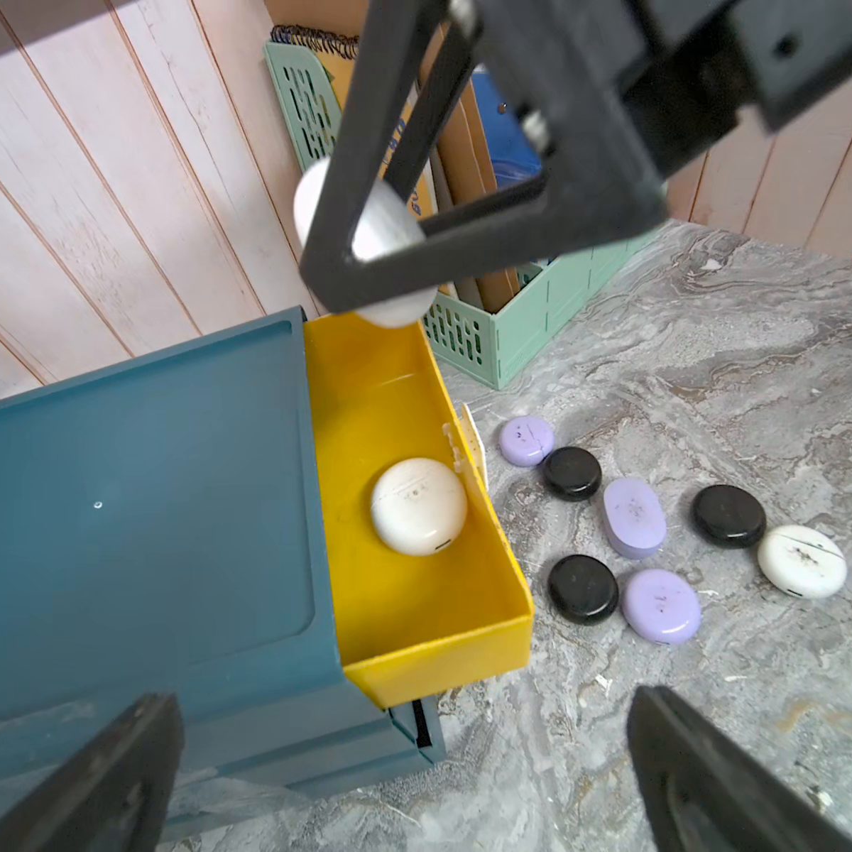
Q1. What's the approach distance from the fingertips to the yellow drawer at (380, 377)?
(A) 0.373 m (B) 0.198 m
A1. (B)

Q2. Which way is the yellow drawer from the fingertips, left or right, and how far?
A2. Left 0.013 m

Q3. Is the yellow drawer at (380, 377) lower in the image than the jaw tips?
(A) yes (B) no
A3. (B)

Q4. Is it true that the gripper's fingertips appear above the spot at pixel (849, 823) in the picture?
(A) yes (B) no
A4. (A)

